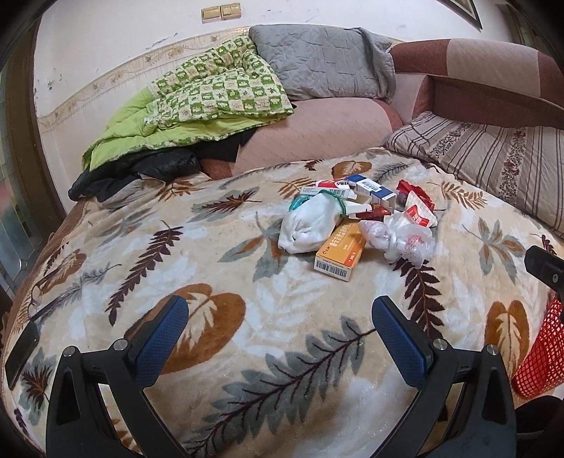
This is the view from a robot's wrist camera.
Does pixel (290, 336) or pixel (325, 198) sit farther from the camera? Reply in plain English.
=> Of the pair pixel (290, 336) and pixel (325, 198), the one farther out is pixel (325, 198).
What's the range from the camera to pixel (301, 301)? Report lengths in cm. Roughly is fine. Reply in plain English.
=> Seen from the camera, pixel (301, 301) lies at a depth of 22 centimeters.
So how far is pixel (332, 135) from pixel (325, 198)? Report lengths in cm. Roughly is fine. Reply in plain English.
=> The estimated distance from pixel (325, 198) to pixel (332, 135) is 49 centimeters.
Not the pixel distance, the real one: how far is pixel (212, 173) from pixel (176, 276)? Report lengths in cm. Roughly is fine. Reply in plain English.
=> The 3D distance between pixel (212, 173) and pixel (176, 276) comes to 45 centimeters.
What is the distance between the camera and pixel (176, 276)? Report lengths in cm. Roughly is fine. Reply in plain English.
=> The distance from the camera to pixel (176, 276) is 26 centimeters.
